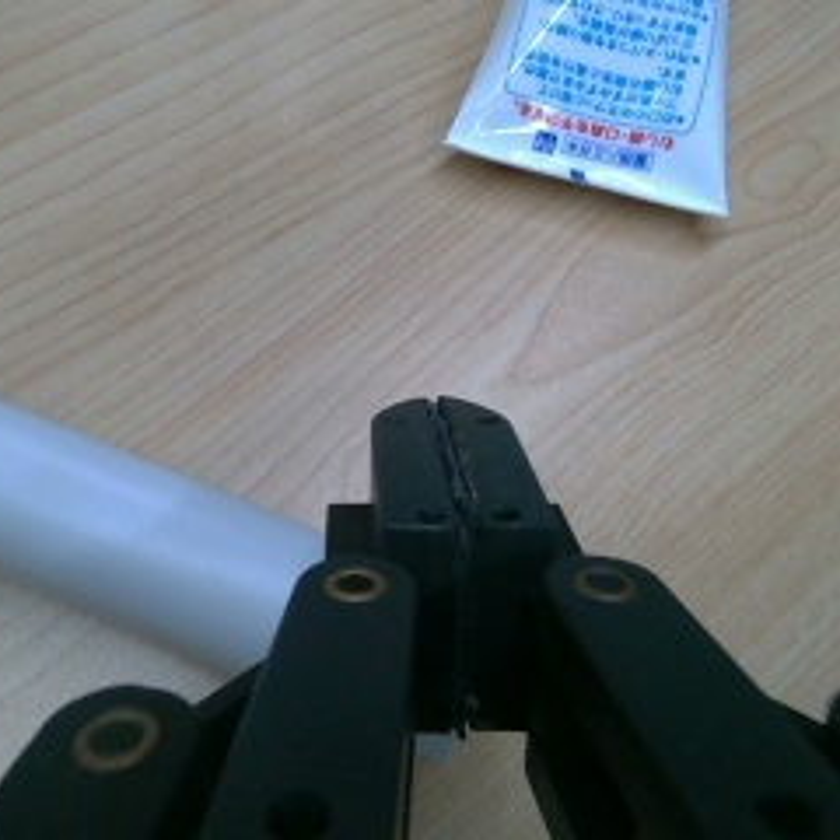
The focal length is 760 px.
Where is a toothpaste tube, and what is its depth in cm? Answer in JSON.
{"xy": [593, 106], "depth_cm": 16.6}
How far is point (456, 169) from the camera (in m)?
0.17
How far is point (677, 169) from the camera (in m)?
0.16
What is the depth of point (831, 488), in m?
0.14
